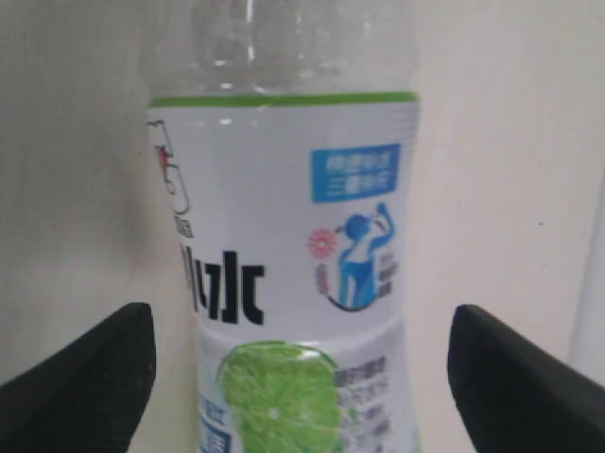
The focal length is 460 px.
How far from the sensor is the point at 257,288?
10.6 centimetres

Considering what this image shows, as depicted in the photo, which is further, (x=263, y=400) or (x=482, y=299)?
(x=482, y=299)

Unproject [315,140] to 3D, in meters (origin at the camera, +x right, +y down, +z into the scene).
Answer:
(0.003, -0.014, 0.097)

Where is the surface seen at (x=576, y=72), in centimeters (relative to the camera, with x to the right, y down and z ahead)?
(16.7, -8.2, 28.5)

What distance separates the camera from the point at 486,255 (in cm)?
25.5

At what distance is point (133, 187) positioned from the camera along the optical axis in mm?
141

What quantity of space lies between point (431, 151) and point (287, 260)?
0.137m

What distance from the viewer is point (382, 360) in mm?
118

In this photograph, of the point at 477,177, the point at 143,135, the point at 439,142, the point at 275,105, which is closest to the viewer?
the point at 275,105

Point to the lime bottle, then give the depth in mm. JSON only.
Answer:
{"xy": [284, 236], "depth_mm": 102}

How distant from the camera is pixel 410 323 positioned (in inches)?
8.87

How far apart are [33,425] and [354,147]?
7.5 cm

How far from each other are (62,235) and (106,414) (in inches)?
2.27

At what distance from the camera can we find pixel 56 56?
12.5cm

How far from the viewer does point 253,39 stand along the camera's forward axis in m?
0.158

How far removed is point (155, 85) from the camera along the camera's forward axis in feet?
0.462

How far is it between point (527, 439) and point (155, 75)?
5.12 inches

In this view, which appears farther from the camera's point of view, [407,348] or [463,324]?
[407,348]
